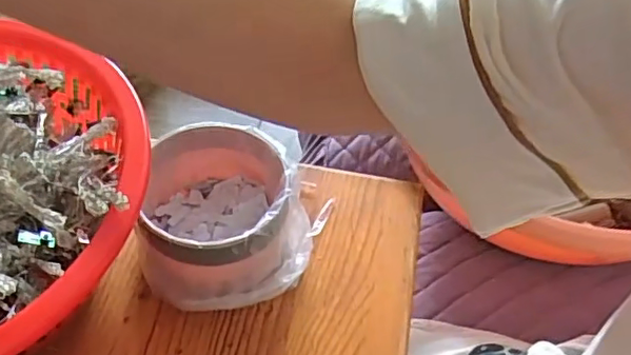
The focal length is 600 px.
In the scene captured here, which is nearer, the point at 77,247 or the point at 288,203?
the point at 77,247

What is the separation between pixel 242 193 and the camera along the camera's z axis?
48.4cm

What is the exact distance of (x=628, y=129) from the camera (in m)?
0.253

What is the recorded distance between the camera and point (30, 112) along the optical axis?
0.411 m

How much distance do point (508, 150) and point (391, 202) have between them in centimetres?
24.7

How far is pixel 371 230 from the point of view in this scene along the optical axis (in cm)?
51.3

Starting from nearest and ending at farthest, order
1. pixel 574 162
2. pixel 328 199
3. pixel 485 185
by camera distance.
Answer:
pixel 574 162 → pixel 485 185 → pixel 328 199

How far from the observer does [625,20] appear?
0.230 meters

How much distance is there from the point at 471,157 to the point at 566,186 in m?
0.049

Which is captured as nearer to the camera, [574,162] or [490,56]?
[490,56]

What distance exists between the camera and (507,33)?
0.245 m

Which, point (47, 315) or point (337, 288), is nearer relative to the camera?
point (47, 315)

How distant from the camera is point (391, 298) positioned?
0.471 metres

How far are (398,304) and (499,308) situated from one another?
0.163 meters

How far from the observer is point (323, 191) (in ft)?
1.738

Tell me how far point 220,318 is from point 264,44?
240 millimetres

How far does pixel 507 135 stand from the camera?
28.0cm

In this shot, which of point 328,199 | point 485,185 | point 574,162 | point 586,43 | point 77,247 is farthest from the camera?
point 328,199

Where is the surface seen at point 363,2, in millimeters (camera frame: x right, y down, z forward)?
(20, -77, 278)

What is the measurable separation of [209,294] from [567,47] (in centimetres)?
28.8

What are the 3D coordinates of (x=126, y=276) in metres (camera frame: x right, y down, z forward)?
(-0.150, 0.079, 0.460)

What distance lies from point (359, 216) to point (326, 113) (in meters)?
0.231

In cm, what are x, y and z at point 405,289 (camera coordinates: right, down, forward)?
(6.8, 8.7, 47.8)
